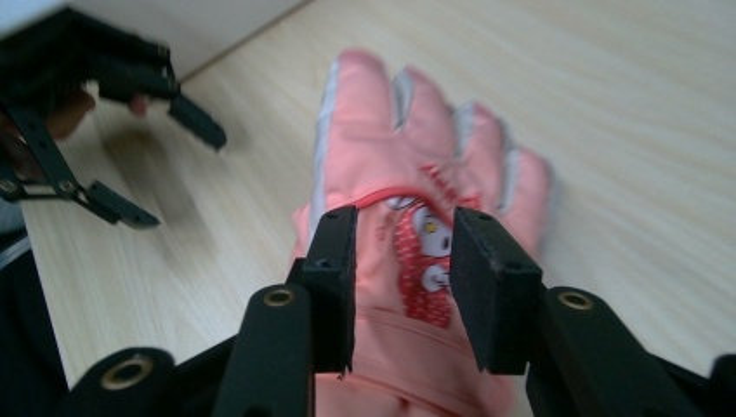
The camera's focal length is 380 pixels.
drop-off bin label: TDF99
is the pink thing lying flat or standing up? lying flat
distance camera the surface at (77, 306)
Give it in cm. The depth is 24.1 centimetres.
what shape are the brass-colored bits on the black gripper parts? they're round, like little rings.
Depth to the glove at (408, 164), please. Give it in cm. 16.9 centimetres.
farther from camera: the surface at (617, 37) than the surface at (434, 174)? yes
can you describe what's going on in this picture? a pink padded glove with a red and white cartoon design lies on a pale wood-grain surface. black gripper jaws reach in from the bottom on either side of it, and another black gripper-like device is at the upper left with what looks like part of a hand behind it.
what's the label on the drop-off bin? the drop-off bin label is TDF99.
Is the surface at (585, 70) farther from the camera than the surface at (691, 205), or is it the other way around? The surface at (585, 70) lies farther out.
